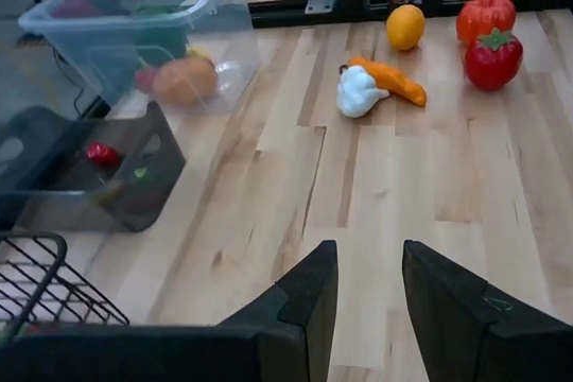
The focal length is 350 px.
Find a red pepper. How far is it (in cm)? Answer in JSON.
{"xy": [101, 154], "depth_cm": 43.6}
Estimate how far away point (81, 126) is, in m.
0.438
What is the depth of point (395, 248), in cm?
32.8
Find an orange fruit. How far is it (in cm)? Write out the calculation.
Position in the image: (405, 21)
Endpoints: (386, 27), (423, 27)
Apparent size = 423 - 386 = 37 px
Real size: about 5.6 cm
Distance from the camera = focal length * real size / apparent size = 350 * 5.6 / 37 = 53.0 cm
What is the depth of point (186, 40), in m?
0.400
